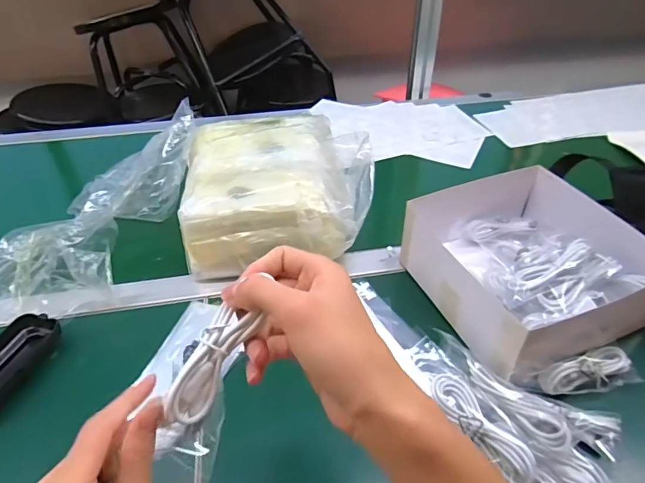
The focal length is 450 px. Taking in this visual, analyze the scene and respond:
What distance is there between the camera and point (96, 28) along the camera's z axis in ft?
4.405

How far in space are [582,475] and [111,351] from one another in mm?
491

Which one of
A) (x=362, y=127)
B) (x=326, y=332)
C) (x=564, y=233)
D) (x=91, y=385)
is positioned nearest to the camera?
(x=326, y=332)

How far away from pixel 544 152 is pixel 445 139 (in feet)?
0.580

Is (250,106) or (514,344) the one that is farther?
(250,106)

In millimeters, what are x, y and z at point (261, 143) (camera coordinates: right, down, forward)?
(-79, -128, 580)

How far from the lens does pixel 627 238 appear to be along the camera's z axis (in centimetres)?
49.8

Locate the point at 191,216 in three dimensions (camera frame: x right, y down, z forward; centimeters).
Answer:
(-14.7, -2.9, 51.2)

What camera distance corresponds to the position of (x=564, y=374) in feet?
1.422

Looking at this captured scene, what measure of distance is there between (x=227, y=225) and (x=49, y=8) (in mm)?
2146

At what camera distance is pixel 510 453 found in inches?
14.61

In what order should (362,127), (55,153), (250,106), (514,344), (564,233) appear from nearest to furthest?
(514,344) < (564,233) < (362,127) < (250,106) < (55,153)

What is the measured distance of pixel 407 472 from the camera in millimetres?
250

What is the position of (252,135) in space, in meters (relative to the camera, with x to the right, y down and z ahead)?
(-0.093, -0.142, 0.598)

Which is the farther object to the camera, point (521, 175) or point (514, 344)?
point (521, 175)

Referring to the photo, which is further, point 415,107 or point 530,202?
point 415,107

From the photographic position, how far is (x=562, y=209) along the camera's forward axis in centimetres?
56.9

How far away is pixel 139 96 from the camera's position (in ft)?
5.119

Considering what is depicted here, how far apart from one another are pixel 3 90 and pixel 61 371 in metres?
2.269

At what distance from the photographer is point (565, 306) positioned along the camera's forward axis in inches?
18.70

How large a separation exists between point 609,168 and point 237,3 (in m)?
1.294

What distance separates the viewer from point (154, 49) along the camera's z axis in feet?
5.658

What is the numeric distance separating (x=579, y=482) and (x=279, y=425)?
0.841 feet
